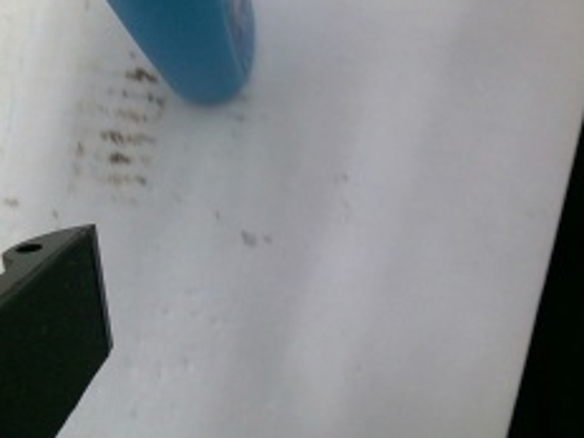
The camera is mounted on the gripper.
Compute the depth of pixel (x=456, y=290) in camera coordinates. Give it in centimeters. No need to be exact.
29 cm.

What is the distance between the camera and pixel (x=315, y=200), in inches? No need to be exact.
12 in.

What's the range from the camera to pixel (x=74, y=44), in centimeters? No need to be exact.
30 cm.

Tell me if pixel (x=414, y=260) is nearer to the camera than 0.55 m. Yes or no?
Yes.

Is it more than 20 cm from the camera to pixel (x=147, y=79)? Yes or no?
Yes.

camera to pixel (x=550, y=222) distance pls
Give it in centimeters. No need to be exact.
30 cm.

